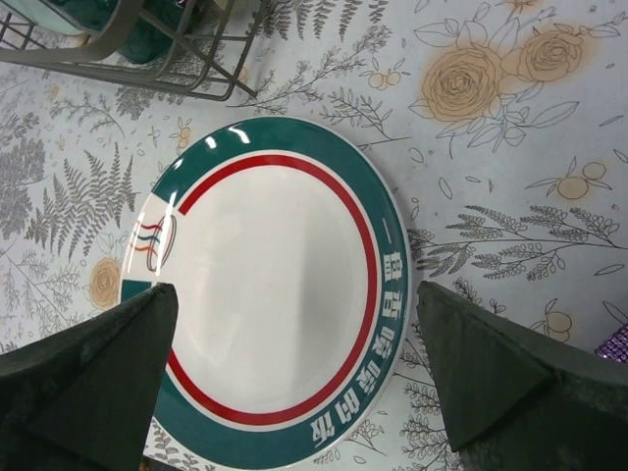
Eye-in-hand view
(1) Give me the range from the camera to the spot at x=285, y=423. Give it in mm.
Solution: approx. 224 millimetres
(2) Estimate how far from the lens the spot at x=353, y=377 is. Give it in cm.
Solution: approx. 21 centimetres
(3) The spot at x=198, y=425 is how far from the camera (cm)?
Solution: approx. 25 centimetres
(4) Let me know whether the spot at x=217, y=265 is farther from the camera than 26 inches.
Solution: nope
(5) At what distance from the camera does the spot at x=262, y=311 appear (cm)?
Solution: approx. 25 centimetres
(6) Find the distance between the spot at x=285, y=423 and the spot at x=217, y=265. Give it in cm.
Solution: approx. 11 centimetres
